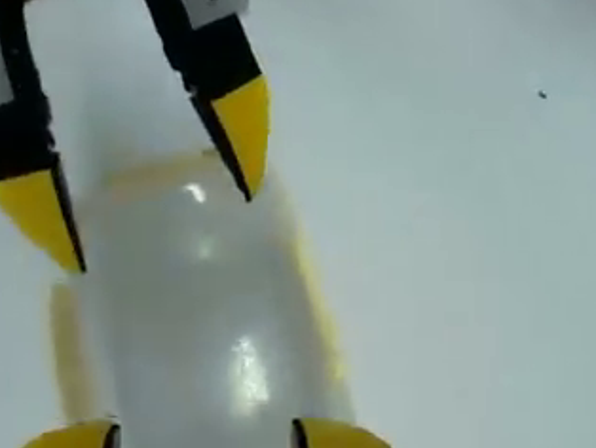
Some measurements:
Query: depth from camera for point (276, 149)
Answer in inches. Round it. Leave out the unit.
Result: 11
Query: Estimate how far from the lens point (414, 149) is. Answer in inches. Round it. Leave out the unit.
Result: 12
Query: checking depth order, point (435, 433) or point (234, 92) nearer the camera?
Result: point (234, 92)
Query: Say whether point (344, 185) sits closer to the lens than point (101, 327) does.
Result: No
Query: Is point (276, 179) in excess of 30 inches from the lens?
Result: No
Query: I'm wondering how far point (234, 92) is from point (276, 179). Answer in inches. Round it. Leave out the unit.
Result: 6
